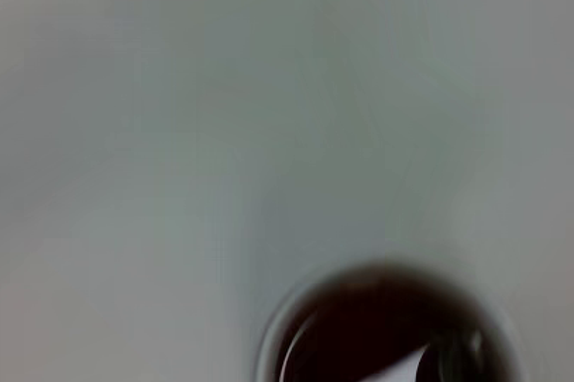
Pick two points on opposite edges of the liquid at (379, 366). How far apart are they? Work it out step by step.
True span ≈ 8.6 cm
Opposite edges: (277, 366), (504, 366)
Apparent span = 504 - 277 = 227 px
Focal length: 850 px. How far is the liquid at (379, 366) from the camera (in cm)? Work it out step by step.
Distance = focal length * true span / apparent span = 850 * 8.6 / 227 = 32.2 cm
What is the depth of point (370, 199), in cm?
35.1
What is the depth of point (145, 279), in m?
0.34
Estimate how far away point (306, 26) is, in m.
0.38
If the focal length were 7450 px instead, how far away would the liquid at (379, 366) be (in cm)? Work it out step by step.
Distance = focal length * true span / apparent span = 7450 * 8.6 / 227 = 282.2 cm
